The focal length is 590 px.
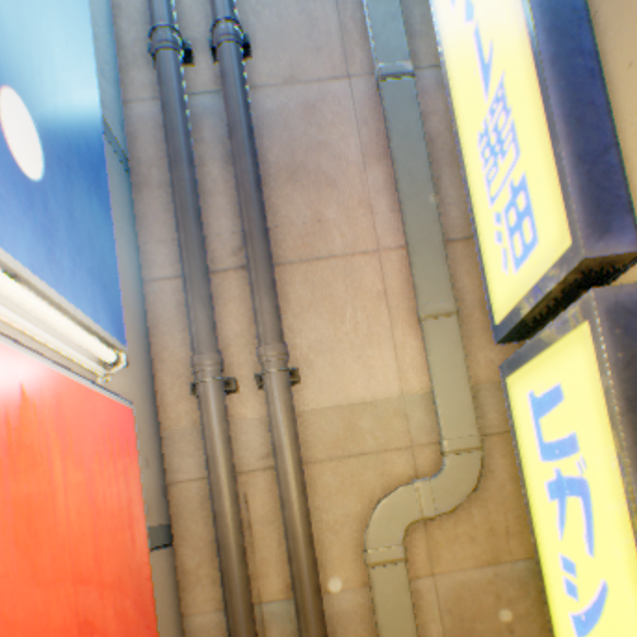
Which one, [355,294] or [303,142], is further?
[303,142]

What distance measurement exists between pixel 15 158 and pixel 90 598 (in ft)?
6.53

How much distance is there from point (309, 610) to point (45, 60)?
3.64 meters

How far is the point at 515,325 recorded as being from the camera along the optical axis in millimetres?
4123

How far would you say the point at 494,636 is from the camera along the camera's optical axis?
4.10 m

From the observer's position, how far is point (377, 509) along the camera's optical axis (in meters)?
4.32

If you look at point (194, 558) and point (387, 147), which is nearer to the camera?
point (194, 558)

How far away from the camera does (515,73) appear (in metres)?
3.78

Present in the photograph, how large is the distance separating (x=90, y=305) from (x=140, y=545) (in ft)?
4.61

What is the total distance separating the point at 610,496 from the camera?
291cm

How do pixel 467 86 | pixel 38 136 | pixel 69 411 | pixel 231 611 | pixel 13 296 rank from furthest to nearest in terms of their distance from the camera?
pixel 467 86
pixel 231 611
pixel 38 136
pixel 69 411
pixel 13 296

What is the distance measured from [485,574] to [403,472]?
1010 mm

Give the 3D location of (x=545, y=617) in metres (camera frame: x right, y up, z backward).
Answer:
(1.74, -2.29, -4.13)

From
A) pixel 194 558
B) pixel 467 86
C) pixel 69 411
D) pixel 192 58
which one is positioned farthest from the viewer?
pixel 192 58

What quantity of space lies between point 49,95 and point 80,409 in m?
1.70

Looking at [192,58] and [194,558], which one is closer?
[194,558]

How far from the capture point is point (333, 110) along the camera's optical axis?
5.49 m

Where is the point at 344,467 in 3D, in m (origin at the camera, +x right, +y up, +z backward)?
(0.21, -1.19, -4.53)

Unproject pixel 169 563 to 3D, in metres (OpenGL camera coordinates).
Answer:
(-1.08, -1.80, -4.14)

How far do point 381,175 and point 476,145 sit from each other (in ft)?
3.03

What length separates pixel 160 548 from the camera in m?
4.00

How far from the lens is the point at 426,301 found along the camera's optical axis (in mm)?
4833

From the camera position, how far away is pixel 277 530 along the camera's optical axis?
439 centimetres
